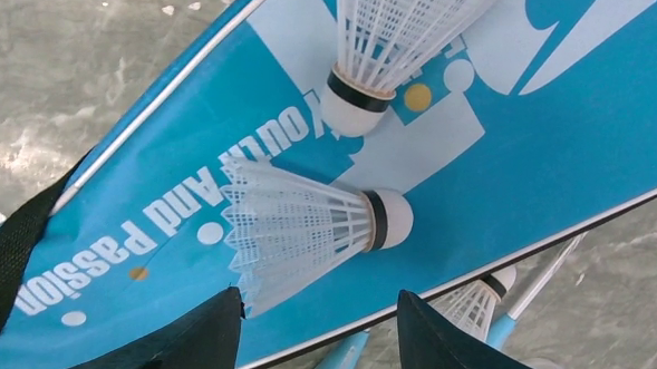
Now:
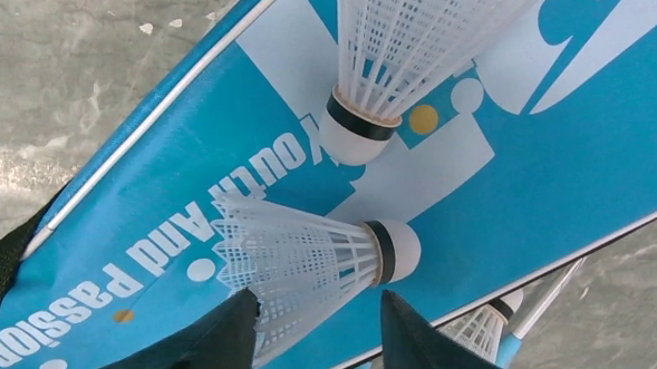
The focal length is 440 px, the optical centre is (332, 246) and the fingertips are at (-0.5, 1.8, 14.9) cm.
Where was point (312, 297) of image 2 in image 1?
[308, 260]
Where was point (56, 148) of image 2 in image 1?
[84, 117]
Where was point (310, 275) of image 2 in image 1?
[307, 240]
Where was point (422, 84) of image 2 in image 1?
[414, 59]
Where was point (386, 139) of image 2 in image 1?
[381, 111]
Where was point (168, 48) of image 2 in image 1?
[187, 28]
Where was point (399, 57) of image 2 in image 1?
[391, 32]
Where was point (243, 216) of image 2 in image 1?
[250, 183]
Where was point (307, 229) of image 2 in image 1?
[307, 195]
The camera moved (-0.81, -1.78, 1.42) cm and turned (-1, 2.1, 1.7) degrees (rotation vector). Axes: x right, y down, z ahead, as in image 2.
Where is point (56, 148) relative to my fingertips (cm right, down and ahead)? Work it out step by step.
Same point in image 1: (84, 117)
Lens distortion: small
With the camera's turn undone = (84, 117) rotated by (1, -2.1, -1.7) degrees = (57, 114)
Shift in y = 114 - 148 = -34 px
Pixels from centre = 114 - 246 = -132 px
Depth = (focal length * move down - pixels from centre * move ahead) / shift = (440 * (-1.78) - (-132) * 1.42) / (-34) = (-783.2 - (-187.44)) / (-34) = -595.76 / (-34) = 17.5 cm
Right of the camera = (x - centre x) * depth / focal length = (56 - 332) * 17.5 / 440 = -11.0 cm
Down from the camera = (y - centre y) * depth / focal length = (148 - 246) * 17.5 / 440 = -3.9 cm
Offset = (right, down, depth) - fingertips = (-11.0, -3.9, 17.5) - (-0.5, 1.8, 14.9) = (-10.5, -5.7, 2.6) cm
Between the fingers? no
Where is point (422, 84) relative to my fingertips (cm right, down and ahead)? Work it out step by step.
Same point in image 1: (414, 59)
Lens distortion: small
With the camera's turn undone = (414, 59) rotated by (1, -2.1, -1.7) degrees = (392, 49)
Shift in y = 49 - 84 = -35 px
Pixels from centre = 49 - 246 = -197 px
Depth = (focal length * move down - pixels from centre * move ahead) / shift = (440 * (-1.78) - (-197) * 1.42) / (-35) = (-783.2 - (-279.74)) / (-35) = -503.46 / (-35) = 14.4 cm
Right of the camera = (x - centre x) * depth / focal length = (422 - 332) * 14.4 / 440 = 2.9 cm
Down from the camera = (y - centre y) * depth / focal length = (84 - 246) * 14.4 / 440 = -5.3 cm
Offset = (right, down, depth) - fingertips = (2.9, -5.3, 14.4) - (-0.5, 1.8, 14.9) = (3.4, -7.1, -0.5) cm
Between the fingers? no
